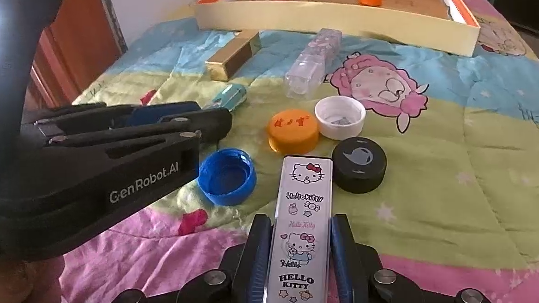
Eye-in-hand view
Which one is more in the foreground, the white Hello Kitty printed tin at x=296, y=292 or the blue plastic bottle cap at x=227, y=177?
the white Hello Kitty printed tin

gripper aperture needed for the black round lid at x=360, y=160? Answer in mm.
28 mm

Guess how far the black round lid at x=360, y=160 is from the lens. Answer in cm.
14.4 cm

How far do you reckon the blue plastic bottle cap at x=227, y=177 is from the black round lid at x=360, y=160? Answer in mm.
71 mm

